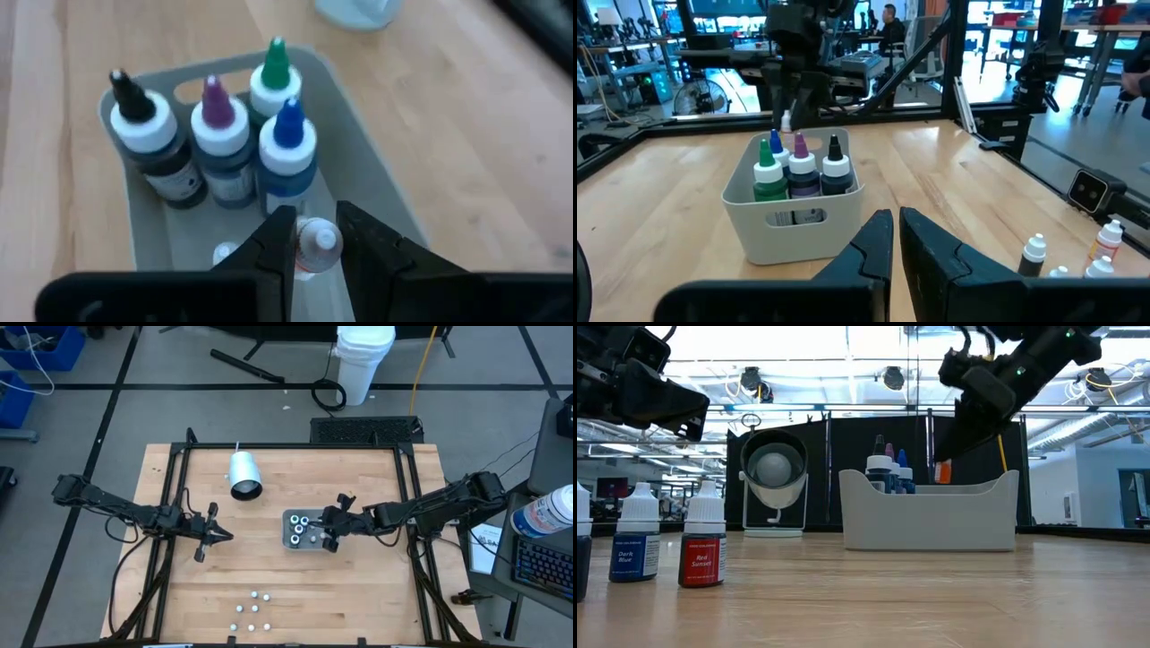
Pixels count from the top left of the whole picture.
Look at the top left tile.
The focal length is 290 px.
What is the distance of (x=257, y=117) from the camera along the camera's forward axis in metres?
0.155

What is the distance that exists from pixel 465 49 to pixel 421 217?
22.1 centimetres

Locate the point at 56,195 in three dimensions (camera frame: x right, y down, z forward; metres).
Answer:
(-0.174, 0.025, 0.216)

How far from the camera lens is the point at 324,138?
0.211m

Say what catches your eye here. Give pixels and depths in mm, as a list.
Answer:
- white cap [319, 243]: 88 mm

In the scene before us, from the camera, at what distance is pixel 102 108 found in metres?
0.162

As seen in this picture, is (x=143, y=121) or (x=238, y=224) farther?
(x=238, y=224)

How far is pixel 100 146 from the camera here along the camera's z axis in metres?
0.237

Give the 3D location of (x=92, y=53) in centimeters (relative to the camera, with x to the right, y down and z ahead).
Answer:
(-19.4, -10.7, 28.3)

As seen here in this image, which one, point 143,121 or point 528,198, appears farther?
point 528,198

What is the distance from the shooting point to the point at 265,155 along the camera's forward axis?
0.448ft

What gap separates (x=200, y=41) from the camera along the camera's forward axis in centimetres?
30.2

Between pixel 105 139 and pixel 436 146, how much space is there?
0.944ft

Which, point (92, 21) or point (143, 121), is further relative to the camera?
point (92, 21)

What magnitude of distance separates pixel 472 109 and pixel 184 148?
27.4 centimetres

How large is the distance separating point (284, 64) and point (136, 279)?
12.5cm

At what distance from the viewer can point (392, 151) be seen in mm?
255

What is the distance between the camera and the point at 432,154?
256 mm
